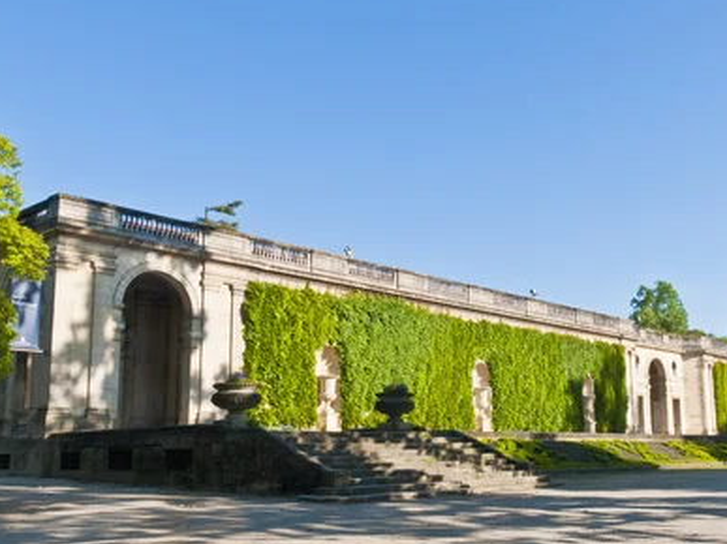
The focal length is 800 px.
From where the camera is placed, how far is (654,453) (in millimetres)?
33948

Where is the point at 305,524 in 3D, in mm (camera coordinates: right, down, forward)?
(-830, 3646, 11491)

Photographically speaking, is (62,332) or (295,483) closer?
(295,483)

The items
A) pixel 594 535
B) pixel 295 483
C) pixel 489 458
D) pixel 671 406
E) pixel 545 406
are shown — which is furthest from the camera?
pixel 671 406

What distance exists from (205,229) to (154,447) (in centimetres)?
1102

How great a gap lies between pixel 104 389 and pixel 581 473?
15.2m

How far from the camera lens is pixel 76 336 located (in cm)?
2518

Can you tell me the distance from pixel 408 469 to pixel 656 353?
122 ft

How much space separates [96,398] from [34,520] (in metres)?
13.1

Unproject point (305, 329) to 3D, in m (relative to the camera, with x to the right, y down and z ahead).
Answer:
(-2.15, 2.17, 30.27)

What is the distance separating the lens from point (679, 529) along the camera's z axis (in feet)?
36.2

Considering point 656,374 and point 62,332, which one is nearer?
point 62,332

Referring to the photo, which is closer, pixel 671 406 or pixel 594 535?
pixel 594 535

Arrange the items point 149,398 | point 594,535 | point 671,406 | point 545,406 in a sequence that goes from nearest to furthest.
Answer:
point 594,535 → point 149,398 → point 545,406 → point 671,406

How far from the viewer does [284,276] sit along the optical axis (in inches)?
1195

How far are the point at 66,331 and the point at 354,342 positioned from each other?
10981 millimetres

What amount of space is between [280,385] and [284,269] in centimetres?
433

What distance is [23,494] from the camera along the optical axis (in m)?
17.0

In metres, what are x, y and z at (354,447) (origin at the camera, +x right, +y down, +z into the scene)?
(-0.21, 4.17, 18.86)

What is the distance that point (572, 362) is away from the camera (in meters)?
42.6

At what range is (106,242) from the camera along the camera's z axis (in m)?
26.2

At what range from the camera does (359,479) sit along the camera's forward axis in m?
16.5

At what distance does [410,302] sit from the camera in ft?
114
